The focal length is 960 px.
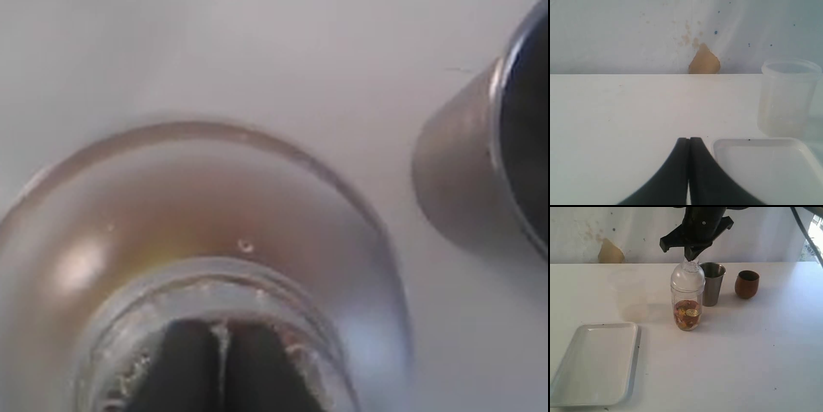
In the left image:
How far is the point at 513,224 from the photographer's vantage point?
0.234m

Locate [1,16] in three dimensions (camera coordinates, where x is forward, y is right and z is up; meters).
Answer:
(0.343, -0.100, 0.069)

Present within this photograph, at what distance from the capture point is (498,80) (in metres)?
0.239

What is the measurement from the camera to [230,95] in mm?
349

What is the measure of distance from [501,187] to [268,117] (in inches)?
5.26

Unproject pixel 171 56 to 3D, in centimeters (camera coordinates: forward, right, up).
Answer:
(34.9, -3.7, 5.5)

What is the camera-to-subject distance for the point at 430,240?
353mm

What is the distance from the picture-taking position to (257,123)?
350mm

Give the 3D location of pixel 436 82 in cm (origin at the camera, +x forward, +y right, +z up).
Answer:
(35.8, 6.0, 4.6)

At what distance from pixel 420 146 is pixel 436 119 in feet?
0.043

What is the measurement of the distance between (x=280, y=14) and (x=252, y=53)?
0.018 meters

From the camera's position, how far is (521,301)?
1.162 feet

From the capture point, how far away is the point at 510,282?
0.354m

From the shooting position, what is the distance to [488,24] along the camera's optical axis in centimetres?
36.3

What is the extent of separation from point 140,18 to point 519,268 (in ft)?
0.543

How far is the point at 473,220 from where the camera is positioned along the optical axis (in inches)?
11.20
